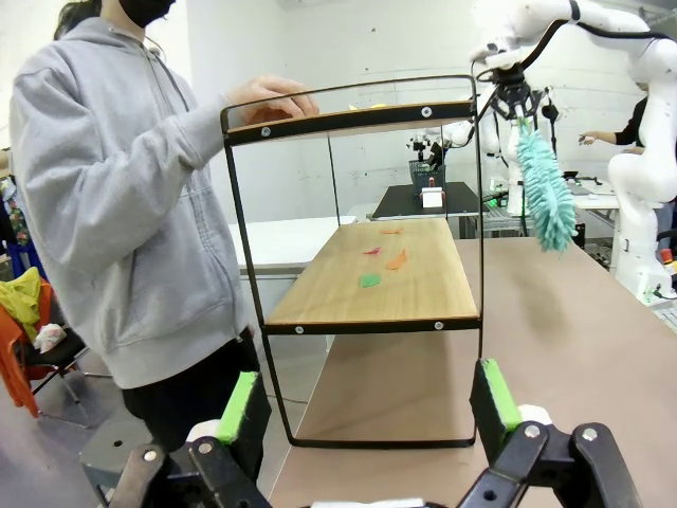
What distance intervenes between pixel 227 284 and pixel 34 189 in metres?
0.33

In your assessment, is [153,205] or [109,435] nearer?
[153,205]

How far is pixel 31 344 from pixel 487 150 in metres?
3.14

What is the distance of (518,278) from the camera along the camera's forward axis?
0.77 m

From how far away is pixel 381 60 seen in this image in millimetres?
2961

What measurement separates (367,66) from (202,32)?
169.3 centimetres

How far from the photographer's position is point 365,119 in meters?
0.28

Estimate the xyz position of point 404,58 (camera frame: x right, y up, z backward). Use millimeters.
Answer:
(505, 1857, -2928)

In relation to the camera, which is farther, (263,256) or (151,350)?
(263,256)

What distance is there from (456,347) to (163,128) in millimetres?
494

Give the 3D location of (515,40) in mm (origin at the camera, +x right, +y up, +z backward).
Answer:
(369, 507, -669)

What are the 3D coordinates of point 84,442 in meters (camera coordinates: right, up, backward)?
(-1.273, -0.822, -1.417)

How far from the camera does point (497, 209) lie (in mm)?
2088

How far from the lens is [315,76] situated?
10.083ft

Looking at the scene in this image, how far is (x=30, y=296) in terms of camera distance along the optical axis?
1397mm

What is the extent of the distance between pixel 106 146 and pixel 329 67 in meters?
3.13

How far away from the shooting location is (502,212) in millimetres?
2005

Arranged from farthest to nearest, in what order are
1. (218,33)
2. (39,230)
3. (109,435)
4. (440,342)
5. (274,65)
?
1. (274,65)
2. (218,33)
3. (109,435)
4. (440,342)
5. (39,230)

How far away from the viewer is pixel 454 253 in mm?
478

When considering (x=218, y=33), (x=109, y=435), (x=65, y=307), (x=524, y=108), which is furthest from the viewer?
(x=218, y=33)

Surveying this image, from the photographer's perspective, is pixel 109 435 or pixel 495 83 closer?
pixel 495 83

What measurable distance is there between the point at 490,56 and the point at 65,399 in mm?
2519

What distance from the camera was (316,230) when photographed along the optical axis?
1.35 m
